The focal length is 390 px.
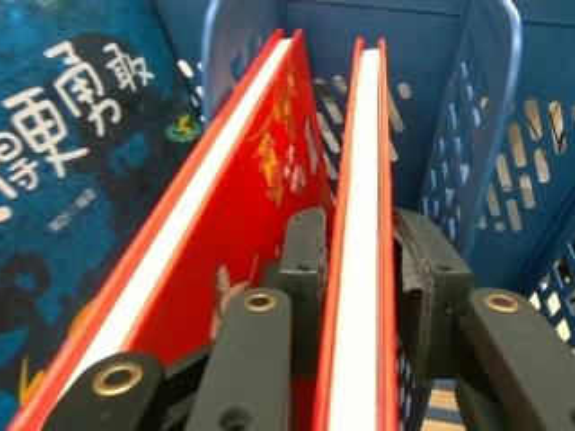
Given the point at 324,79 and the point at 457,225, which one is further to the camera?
the point at 324,79

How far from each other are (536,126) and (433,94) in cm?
5.3

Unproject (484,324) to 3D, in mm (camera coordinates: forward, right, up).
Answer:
(59, 31, -17)

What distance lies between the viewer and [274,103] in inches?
5.32

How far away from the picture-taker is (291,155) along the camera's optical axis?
15.4 centimetres

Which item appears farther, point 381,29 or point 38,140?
point 381,29

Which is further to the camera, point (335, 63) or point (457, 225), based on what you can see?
point (335, 63)

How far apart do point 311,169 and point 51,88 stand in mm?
106

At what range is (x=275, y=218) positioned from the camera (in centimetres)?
12.6

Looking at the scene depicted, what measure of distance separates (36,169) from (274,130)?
0.268ft

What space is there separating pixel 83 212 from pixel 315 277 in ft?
0.39

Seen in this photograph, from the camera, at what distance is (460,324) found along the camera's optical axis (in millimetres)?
68

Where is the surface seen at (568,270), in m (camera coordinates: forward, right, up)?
(0.207, 0.160, -0.031)

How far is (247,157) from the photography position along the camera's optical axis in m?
0.12

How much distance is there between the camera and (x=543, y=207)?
0.21 meters

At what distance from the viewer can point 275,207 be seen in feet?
0.41

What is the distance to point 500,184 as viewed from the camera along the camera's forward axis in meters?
0.21
